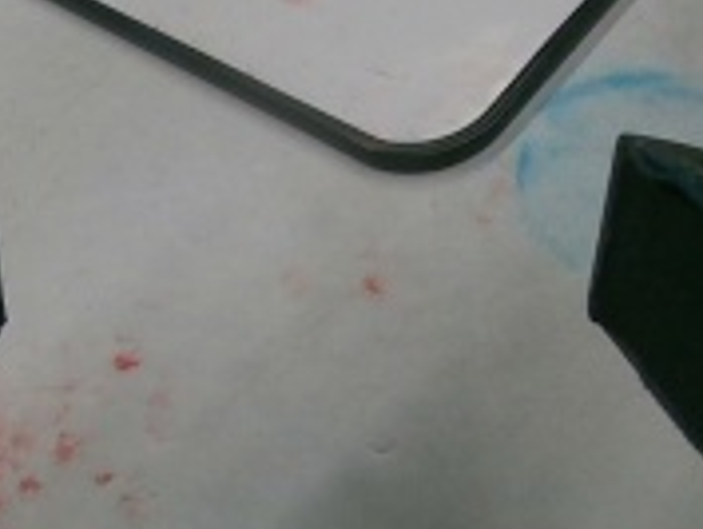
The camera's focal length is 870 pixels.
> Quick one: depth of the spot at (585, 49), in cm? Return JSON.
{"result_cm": 18}
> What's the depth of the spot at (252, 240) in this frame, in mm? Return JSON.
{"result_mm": 160}
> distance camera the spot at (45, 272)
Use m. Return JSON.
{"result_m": 0.16}
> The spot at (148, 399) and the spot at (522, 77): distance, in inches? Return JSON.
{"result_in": 4}
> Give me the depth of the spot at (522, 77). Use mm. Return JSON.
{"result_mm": 170}
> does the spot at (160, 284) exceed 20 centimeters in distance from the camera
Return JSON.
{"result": false}
